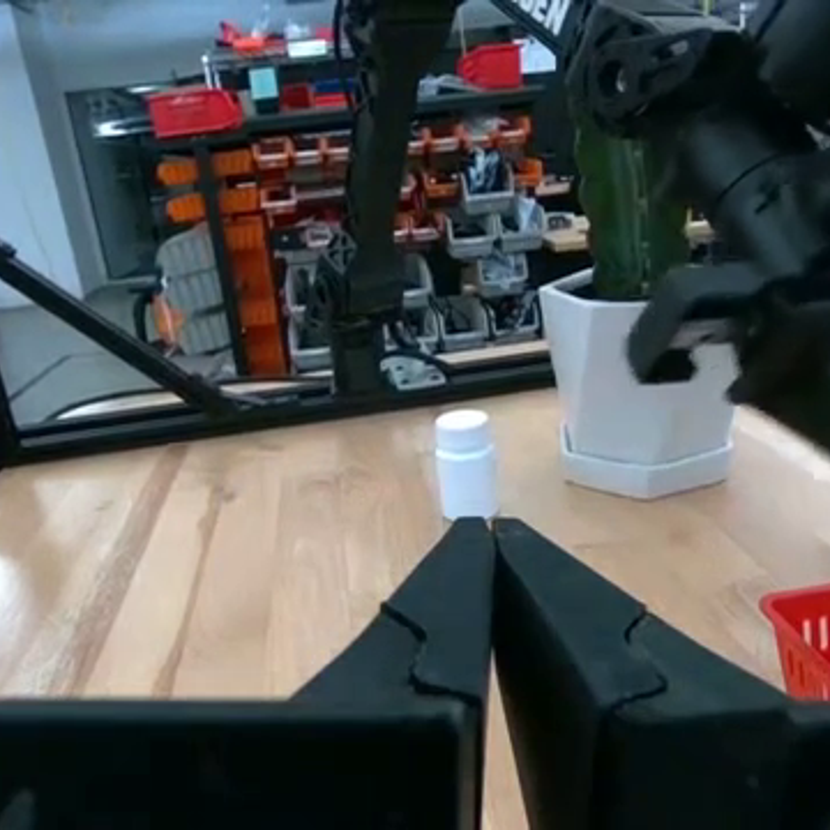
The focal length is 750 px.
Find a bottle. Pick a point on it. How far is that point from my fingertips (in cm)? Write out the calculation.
Where the fingertips would meet: pixel (482, 545), depth ≈ 10.9 cm
Bottle: pixel (462, 427), depth ≈ 49.5 cm
Forward = object depth - fingertip depth = 49.5 - 10.9 = 38.6 cm
Right of the fingertips ≈ 2.4 cm
Down from the fingertips ≈ -1.2 cm
Distance = √(forward² + right² + down²) = √(38.6² + 2.4² + (-1.2)²) = 38.7 cm
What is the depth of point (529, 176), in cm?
235.2
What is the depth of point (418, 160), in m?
2.337
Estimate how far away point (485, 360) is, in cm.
81.3
